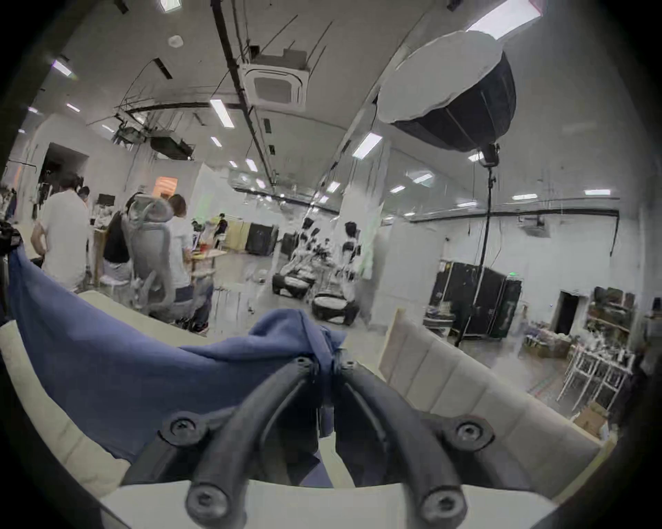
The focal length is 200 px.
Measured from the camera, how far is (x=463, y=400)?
17.45 inches

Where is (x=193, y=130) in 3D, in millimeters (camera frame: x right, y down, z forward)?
(-4835, -4720, 4677)

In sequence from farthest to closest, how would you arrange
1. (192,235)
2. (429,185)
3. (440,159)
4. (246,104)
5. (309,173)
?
(309,173)
(429,185)
(440,159)
(246,104)
(192,235)

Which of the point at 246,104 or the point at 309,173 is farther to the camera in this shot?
the point at 309,173

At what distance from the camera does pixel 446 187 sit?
6504 mm

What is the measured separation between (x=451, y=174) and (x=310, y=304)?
6.708 metres

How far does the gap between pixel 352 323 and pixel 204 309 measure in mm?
2154

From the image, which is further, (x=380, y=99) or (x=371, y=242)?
(x=371, y=242)

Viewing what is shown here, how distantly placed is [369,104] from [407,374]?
14.694ft

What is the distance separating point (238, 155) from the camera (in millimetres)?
6144

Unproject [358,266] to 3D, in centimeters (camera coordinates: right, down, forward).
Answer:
(47.1, 2.2, 332.1)

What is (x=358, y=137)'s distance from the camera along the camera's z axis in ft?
17.816

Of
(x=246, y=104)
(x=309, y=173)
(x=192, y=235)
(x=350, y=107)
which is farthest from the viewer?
(x=309, y=173)

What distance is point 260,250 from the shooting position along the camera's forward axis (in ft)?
22.400

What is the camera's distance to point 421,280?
2971mm

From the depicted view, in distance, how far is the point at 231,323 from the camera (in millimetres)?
2035

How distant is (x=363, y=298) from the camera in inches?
138.07

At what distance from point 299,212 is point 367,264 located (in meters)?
4.634

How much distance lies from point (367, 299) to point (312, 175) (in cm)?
628.4

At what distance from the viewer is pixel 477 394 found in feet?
1.341

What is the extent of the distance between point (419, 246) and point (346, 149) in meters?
4.784

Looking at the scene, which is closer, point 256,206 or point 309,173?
point 256,206

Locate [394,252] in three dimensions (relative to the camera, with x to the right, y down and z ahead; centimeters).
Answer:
(97.7, -18.0, 290.0)
